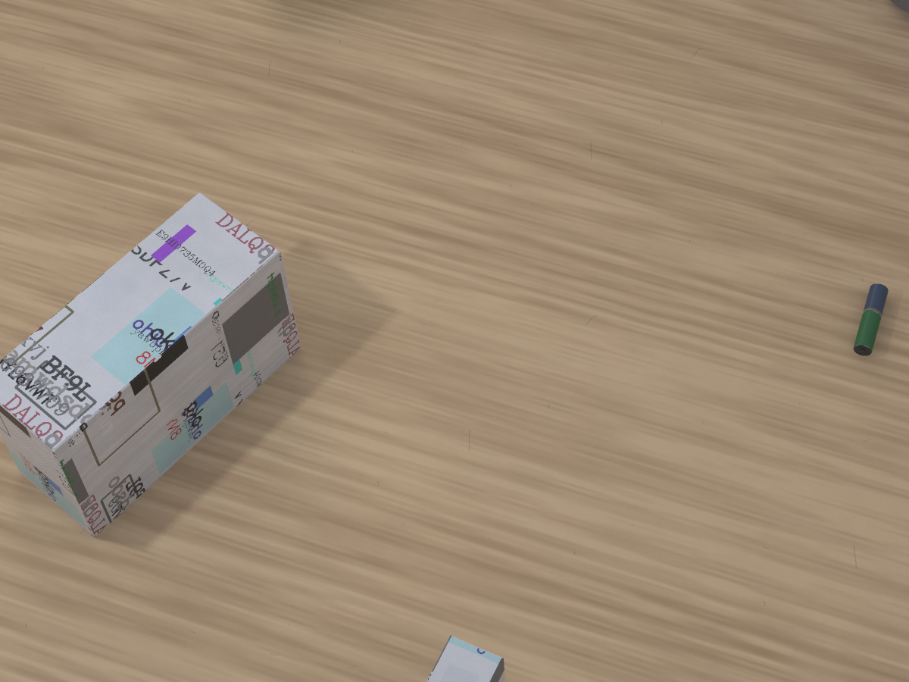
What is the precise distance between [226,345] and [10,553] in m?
0.160

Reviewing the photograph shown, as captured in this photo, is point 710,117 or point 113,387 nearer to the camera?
point 113,387

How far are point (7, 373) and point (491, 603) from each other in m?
0.274

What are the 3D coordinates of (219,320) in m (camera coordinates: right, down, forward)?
(-0.122, -0.011, 0.928)

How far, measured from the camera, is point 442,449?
0.975 meters

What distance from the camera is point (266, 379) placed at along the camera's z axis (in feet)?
3.293

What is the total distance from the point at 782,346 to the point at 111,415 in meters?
0.373

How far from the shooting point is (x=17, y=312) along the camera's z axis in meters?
1.038

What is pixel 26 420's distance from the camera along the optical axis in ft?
2.907

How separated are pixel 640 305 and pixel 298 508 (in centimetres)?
22.9

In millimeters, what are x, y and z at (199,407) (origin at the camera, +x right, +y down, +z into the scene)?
(-138, 36, 963)

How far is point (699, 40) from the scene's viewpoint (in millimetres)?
1130

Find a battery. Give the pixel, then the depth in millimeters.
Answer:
(870, 320), 996 millimeters

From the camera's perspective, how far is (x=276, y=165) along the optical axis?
1090mm

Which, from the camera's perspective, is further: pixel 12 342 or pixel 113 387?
pixel 12 342

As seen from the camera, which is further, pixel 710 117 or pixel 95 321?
pixel 710 117

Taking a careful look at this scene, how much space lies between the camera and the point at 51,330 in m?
0.915

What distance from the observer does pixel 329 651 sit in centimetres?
91.3
